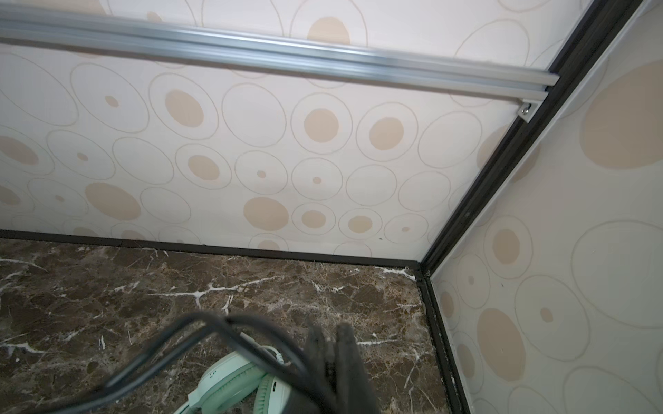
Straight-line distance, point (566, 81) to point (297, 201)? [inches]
Approximately 18.0 inches

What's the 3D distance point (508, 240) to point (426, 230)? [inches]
Approximately 7.0 inches

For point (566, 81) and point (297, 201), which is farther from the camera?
Point (297, 201)

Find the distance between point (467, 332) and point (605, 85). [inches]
Approximately 17.2 inches

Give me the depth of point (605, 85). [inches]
Approximately 11.1 inches

